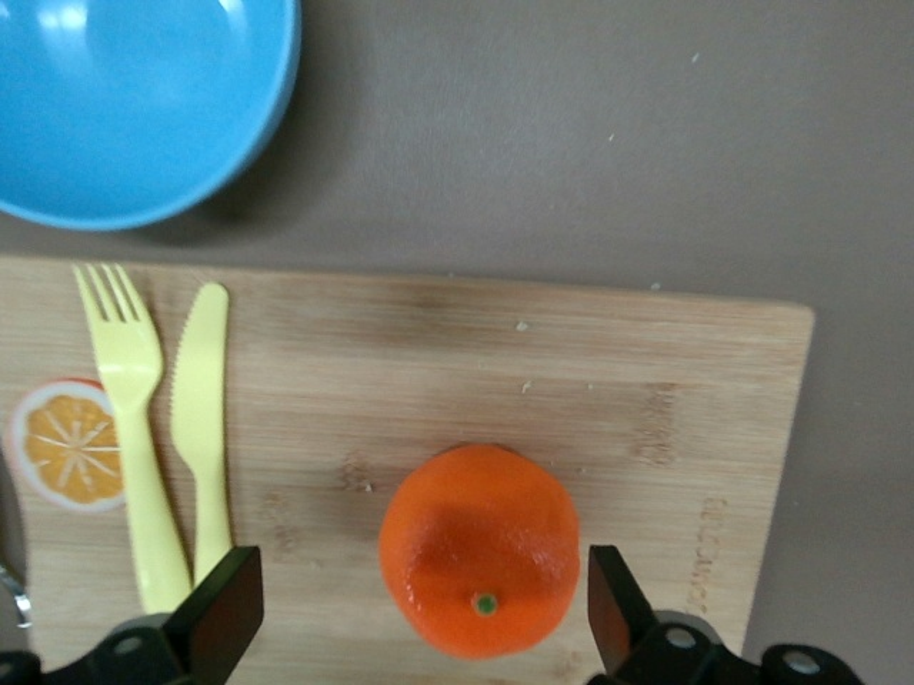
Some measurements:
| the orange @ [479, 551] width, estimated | 0.07 metres |
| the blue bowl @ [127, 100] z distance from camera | 0.20 metres |
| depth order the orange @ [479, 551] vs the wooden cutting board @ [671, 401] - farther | The wooden cutting board |
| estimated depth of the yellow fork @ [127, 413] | 0.22 metres |
